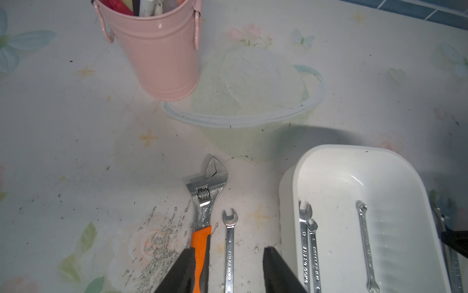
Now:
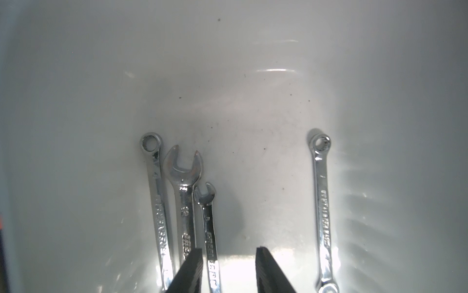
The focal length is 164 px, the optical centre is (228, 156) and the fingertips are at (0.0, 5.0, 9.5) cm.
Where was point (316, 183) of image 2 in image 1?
[361, 227]
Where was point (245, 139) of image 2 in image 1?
[328, 201]
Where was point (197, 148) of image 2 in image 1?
[307, 202]
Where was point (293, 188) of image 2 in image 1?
[351, 228]
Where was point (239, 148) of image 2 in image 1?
[326, 205]
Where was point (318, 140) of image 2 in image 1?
[361, 206]
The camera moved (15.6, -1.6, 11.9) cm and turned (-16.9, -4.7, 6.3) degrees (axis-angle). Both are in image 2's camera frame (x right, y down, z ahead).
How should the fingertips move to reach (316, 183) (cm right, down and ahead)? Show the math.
Match in image 1: (361, 227)
Lens distortion: small
With the camera's turn undone = (361, 227) rotated by (16.9, 4.7, -6.3) degrees = (379, 162)
Shift in x = 379 − 316 = 63 px
Pixels from centre = 379 − 228 = 151 px
Depth = (focal length × move right − pixels from centre × move ahead) ÷ shift = (164 × 15.6 − 151 × 11.9) ÷ 63 = (2558.4 − 1796.9) ÷ 63 = 761.5 ÷ 63 = 12.1 cm
Right of the camera = (x − centre x) × depth ÷ focal length = (316 − 228) × 12.1 ÷ 164 = 6.5 cm
Down from the camera = (y − centre y) × depth ÷ focal length = (183 − 156) × 12.1 ÷ 164 = 2.0 cm
Offset = (right, down, depth) − fingertips = (6.5, 2.0, 12.1) − (0.0, 5.0, 9.5) = (6.5, -3.0, 2.6) cm
Between the fingers? no
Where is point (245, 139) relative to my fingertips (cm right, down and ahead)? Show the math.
Match in image 1: (328, 201)
Lens distortion: small
With the camera's turn undone = (328, 201) rotated by (16.9, 4.7, -6.3) degrees = (346, 141)
Shift in x = 346 − 245 = 101 px
Pixels from centre = 346 − 228 = 118 px
Depth = (focal length × move right − pixels from centre × move ahead) ÷ shift = (164 × 15.6 − 118 × 11.9) ÷ 101 = (2558.4 − 1404.2) ÷ 101 = 1154.2 ÷ 101 = 11.4 cm
Right of the camera = (x − centre x) × depth ÷ focal length = (245 − 228) × 11.4 ÷ 164 = 1.2 cm
Down from the camera = (y − centre y) × depth ÷ focal length = (139 − 156) × 11.4 ÷ 164 = -1.2 cm
Offset = (right, down, depth) − fingertips = (1.2, -1.2, 11.4) − (0.0, 5.0, 9.5) = (1.2, -6.2, 1.9) cm
Between the fingers? no
